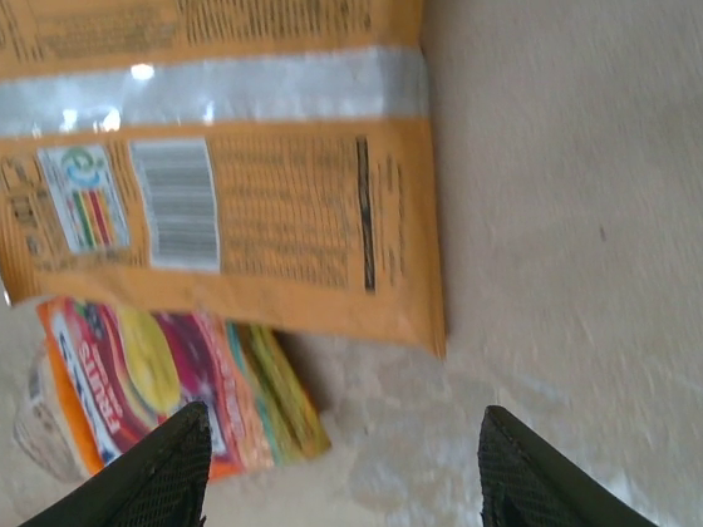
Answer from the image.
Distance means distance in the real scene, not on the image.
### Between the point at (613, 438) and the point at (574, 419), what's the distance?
Approximately 1.1cm

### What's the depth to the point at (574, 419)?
Approximately 14.3cm

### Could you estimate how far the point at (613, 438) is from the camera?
Approximately 13.8cm

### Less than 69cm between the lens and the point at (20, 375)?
Yes

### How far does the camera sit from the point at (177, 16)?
Approximately 13.8cm

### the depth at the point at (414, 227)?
Approximately 13.8cm

